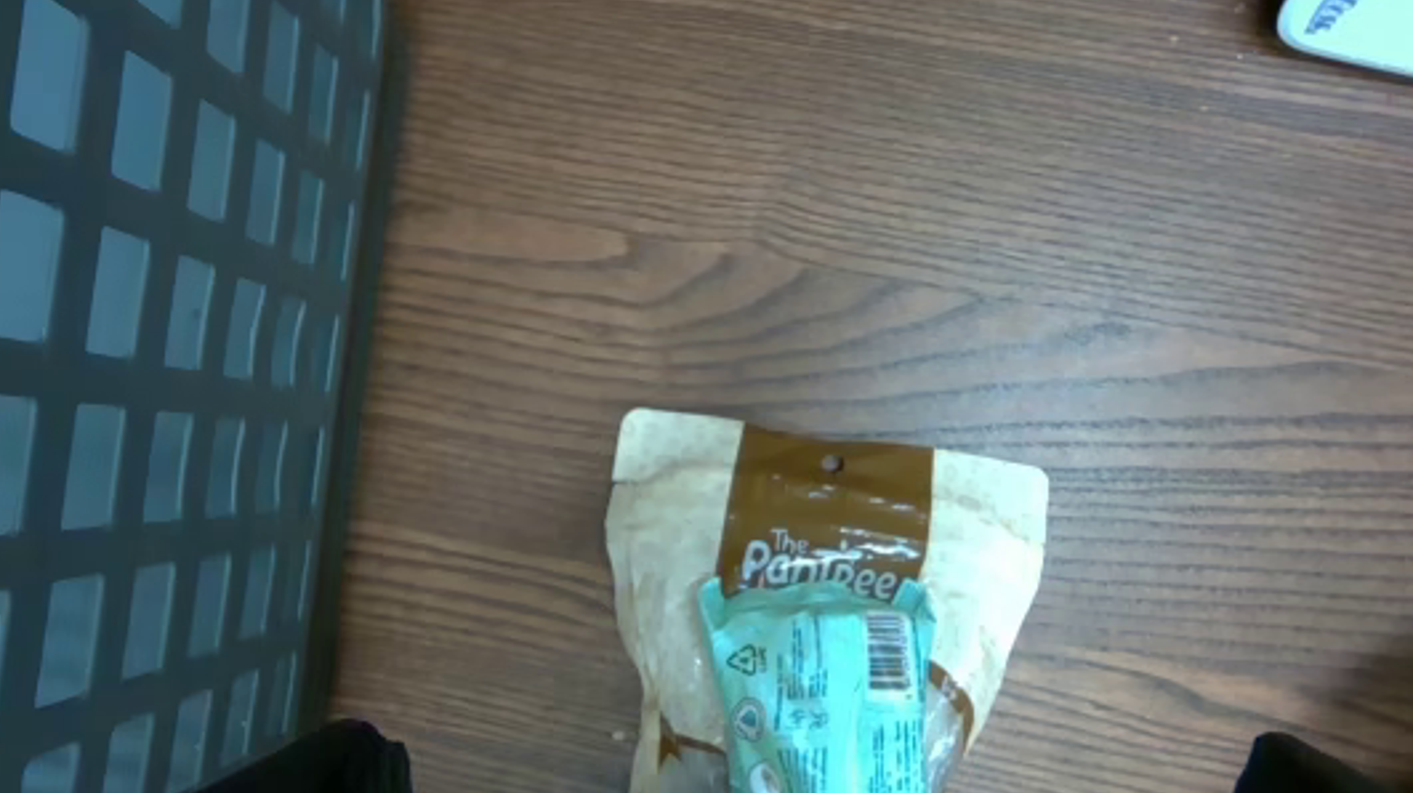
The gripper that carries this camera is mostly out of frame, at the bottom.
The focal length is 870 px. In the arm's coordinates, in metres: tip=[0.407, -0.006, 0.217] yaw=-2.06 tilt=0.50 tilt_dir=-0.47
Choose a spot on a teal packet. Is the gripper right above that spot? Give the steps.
Teal packet: pixel (818, 647)
Where the gripper would land: (812, 596)
Offset right in the image ~ 0.001 m
Offset up in the image ~ -0.015 m
Image right, in the arm's axes = (cos(yaw), sin(yaw)) = (cos(-2.06), sin(-2.06)) = (-0.470, -0.883)
Image up, in the arm's axes = (-sin(yaw), cos(yaw)) = (0.883, -0.470)
Move = offset right * image right + offset up * image up = 0.001 * (-0.470, -0.883) + (-0.015) * (0.883, -0.470) = (-0.014, 0.006) m
Goal = tip + move = (0.407, -0.006) + (-0.014, 0.006) = (0.393, 0.000) m
Distance to move = sqrt((-0.014)**2 + 0.006**2) = 0.015 m
Lined up (within 0.02 m)? 0.015 < 0.02, so yes
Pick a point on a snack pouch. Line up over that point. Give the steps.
Snack pouch: pixel (788, 536)
Where the gripper would land: (812, 596)
Offset right in the image ~ -0.009 m
Offset up in the image ~ 0.018 m
Image right, in the arm's axes = (cos(yaw), sin(yaw)) = (cos(-2.06), sin(-2.06)) = (-0.470, -0.883)
Image up, in the arm's axes = (-sin(yaw), cos(yaw)) = (0.883, -0.470)
Move = offset right * image right + offset up * image up = -0.009 * (-0.470, -0.883) + 0.018 * (0.883, -0.470) = (0.020, -0.001) m
Goal = tip + move = (0.407, -0.006) + (0.020, -0.001) = (0.427, -0.007) m
Distance to move = sqrt(0.020**2 + (-0.001)**2) = 0.02002 m
Lined up before the move (within 0.02 m)? 0.02002 >= 0.02, so no
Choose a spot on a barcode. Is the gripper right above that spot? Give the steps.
Barcode: pixel (890, 624)
Where the gripper would land: (812, 596)
Offset right in the image ~ 0.024 m
Offset up in the image ~ -0.009 m
Image right, in the arm's axes = (cos(yaw), sin(yaw)) = (cos(-2.06), sin(-2.06)) = (-0.470, -0.883)
Image up, in the arm's axes = (-sin(yaw), cos(yaw)) = (0.883, -0.470)
Move = offset right * image right + offset up * image up = 0.024 * (-0.470, -0.883) + (-0.009) * (0.883, -0.470) = (-0.019, -0.017) m
Goal = tip + move = (0.407, -0.006) + (-0.019, -0.017) = (0.388, -0.023) m
Distance to move = sqrt((-0.019)**2 + (-0.017)**2) = 0.025 m
Lined up (within 0.02 m)? 0.025 >= 0.02, so no
